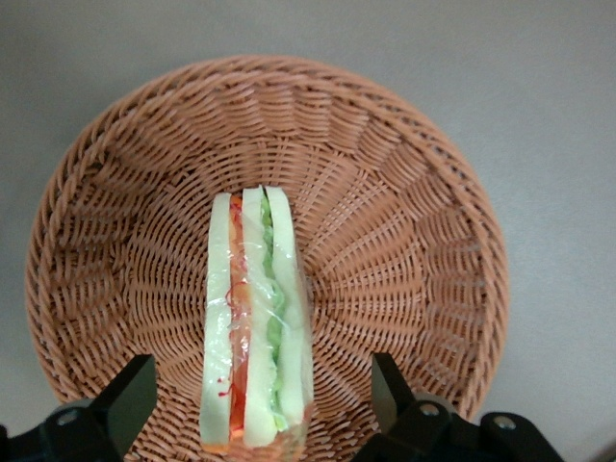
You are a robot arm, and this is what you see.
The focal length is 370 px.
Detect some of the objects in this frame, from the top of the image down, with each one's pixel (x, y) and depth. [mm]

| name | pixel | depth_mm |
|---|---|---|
| brown wicker basket | [400, 245] | 257 |
| wrapped sandwich | [257, 396] | 157 |

